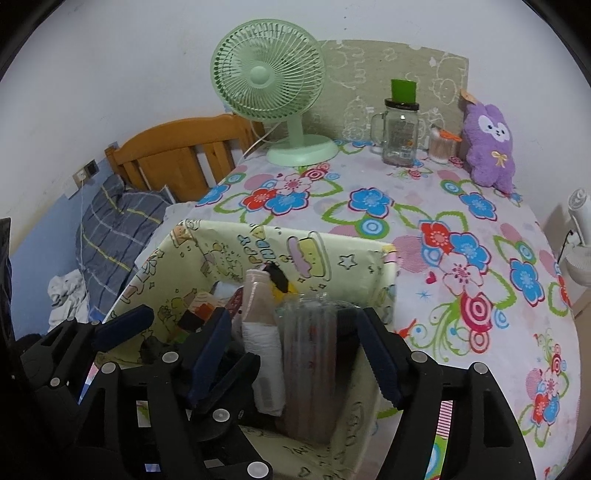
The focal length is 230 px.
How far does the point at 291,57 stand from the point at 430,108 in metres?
0.37

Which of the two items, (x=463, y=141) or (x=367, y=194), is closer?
(x=367, y=194)

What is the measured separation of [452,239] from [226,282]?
0.31 meters

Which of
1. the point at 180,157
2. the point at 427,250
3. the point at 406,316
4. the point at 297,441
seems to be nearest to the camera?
the point at 297,441

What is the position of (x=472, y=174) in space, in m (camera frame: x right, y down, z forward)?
(0.390, -0.172, 0.361)

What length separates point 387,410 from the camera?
0.15 meters

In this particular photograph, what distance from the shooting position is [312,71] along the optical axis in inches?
11.42

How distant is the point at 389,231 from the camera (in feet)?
0.96

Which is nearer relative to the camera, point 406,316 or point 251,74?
point 406,316

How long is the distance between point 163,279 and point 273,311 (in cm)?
11.4

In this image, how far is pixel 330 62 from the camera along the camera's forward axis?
40.6cm

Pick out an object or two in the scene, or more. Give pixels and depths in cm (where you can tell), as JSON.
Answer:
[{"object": "white-and-tan soft roll", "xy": [260, 332], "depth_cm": 13.2}, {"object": "clear ribbed bottle", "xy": [308, 354]}, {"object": "pale yellow cartoon-print fabric bin", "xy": [351, 261], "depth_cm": 16.4}]

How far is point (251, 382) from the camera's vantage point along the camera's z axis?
0.09 meters

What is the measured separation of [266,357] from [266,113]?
405 millimetres

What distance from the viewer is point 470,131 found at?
0.34 m

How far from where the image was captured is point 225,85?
1.072 feet

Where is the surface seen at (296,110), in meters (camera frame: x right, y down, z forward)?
(0.005, -0.267, 0.365)

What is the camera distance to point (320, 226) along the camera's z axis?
0.32 metres
